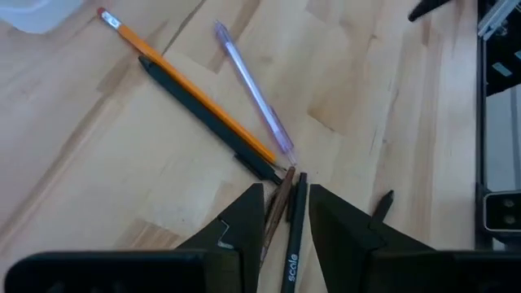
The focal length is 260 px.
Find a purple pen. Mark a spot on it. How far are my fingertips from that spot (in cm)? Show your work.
Where the fingertips would meet: at (287, 195), depth ~ 11.0 cm
Purple pen: at (256, 96), depth ~ 23.6 cm
Forward = object depth - fingertip depth = 23.6 - 11.0 = 12.6 cm
Right of the fingertips ~ -1.5 cm
Down from the fingertips ~ -6.6 cm
Straight-line distance = sqrt(forward**2 + right**2 + down**2) = sqrt(12.6**2 + (-1.5)**2 + (-6.6)**2) = 14.3 cm
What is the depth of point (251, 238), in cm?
6.7
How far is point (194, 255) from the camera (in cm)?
3.5
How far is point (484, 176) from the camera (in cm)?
32.2
